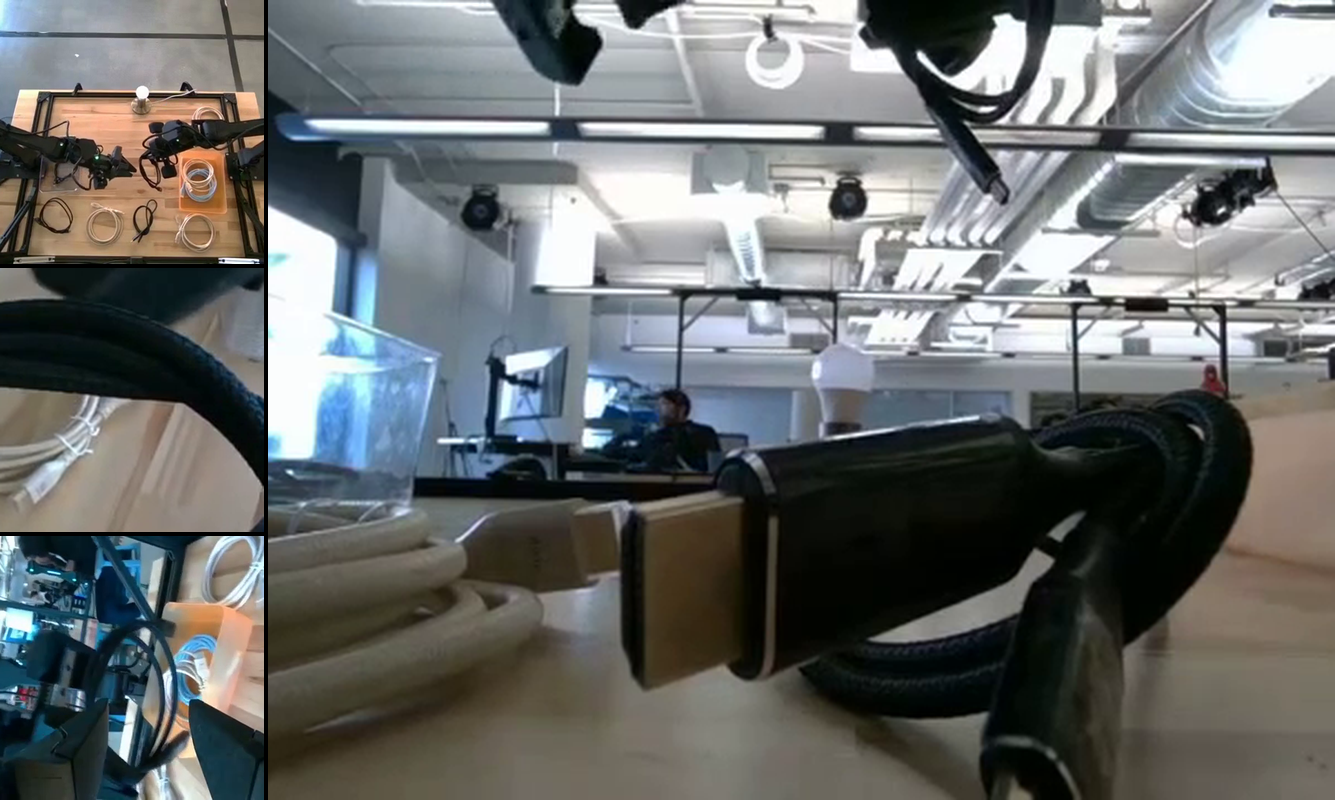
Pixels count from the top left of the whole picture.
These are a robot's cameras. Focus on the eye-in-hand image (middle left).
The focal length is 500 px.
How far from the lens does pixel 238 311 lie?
46.1 centimetres

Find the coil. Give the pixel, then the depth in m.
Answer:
[63, 342], 0.094 m

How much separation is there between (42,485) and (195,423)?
5.01 inches

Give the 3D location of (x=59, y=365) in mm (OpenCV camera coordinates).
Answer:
(-12, -6, 95)

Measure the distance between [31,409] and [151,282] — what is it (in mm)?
298

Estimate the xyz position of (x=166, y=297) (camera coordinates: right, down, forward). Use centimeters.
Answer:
(1.1, -3.0, 15.2)

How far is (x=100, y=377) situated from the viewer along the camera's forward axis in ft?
0.305

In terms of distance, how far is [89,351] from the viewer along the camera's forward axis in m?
0.092

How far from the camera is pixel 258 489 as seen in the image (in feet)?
1.214

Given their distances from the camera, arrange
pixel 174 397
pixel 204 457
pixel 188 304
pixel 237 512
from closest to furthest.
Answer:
pixel 174 397 → pixel 188 304 → pixel 237 512 → pixel 204 457

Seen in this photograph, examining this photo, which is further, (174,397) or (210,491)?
(210,491)

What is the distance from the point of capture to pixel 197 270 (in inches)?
6.18

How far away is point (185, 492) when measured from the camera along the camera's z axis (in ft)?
1.230

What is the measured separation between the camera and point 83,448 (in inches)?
15.69

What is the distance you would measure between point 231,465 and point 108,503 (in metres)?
0.098

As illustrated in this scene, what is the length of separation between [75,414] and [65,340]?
314 mm

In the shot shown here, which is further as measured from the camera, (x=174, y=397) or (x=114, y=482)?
(x=114, y=482)

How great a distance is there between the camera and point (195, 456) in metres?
0.394
